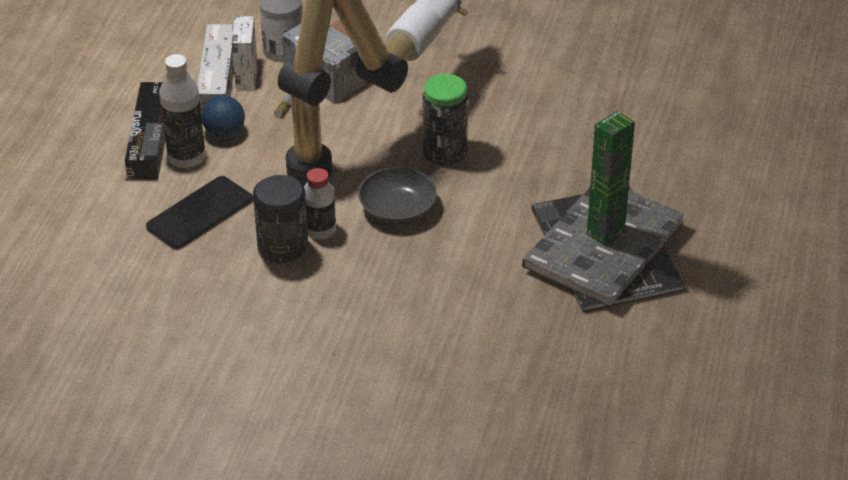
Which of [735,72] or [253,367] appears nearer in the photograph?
[253,367]

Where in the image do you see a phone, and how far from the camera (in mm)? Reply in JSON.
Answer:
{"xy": [199, 212], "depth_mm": 2802}

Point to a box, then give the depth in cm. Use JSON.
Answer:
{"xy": [216, 63], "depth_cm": 301.5}

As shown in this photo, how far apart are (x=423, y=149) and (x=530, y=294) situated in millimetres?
336

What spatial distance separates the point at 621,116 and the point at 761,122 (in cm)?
43.7

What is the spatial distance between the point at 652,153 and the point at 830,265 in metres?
0.341

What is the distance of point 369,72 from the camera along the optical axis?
280.2cm

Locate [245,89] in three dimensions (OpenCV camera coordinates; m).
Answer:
(-0.284, -0.239, 3.023)

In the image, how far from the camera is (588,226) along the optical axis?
2723 mm

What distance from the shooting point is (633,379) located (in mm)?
2565

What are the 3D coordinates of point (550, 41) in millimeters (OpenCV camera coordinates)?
(207, -325, 3117)

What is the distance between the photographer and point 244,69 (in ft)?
9.829

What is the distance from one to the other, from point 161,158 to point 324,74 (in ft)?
1.048

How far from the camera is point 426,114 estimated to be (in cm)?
283.5

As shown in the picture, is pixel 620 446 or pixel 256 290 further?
pixel 256 290

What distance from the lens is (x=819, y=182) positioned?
9.377 ft

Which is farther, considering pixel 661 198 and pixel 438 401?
pixel 661 198

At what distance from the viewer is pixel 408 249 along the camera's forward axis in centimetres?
275.4

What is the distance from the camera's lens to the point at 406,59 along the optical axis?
2843 millimetres
